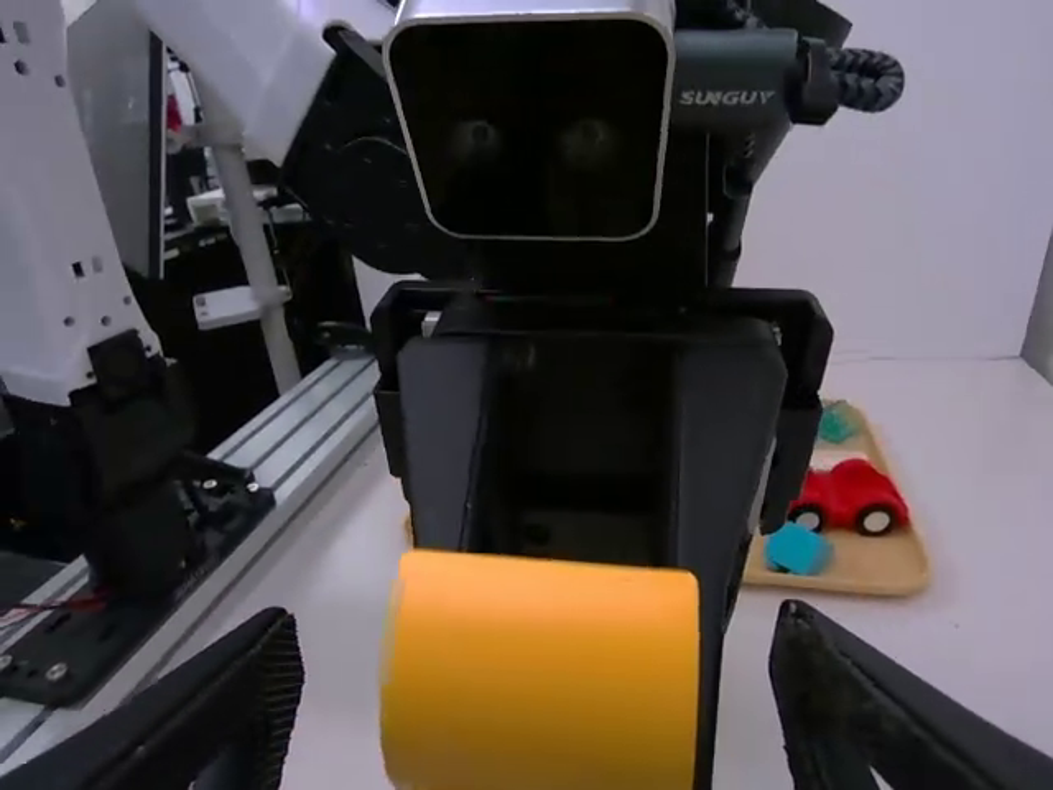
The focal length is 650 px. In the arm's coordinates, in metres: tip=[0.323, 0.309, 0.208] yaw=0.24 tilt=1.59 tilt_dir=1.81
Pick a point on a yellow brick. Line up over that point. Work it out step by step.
Yellow brick: at (543, 675)
Spot straight below the gripper: below the picture
Gap right in the picture ≈ 0.003 m
Gap up in the picture ≈ -0.026 m (as if seen from straight overhead; perspective puts the point's pixel above the landing spot)
Picture right, in the arm's axes = (cos(yaw), sin(yaw)) = (cos(0.24), sin(0.24)) = (0.971, 0.238)
Picture up, in the arm's axes = (-sin(yaw), cos(yaw)) = (-0.238, 0.971)
Move = gap right × picture right + gap up × picture up = 0.003 × (0.971, 0.238) + (-0.026) × (-0.238, 0.971) = (0.009, -0.025) m
New position = tip + move = (0.323, 0.309) + (0.009, -0.025) = (0.332, 0.284) m
Length of the move = √(0.009² + (-0.025)²) = 0.027 m
Already lined up (within 0.02 m)? 0.027 ≥ 0.02, so no
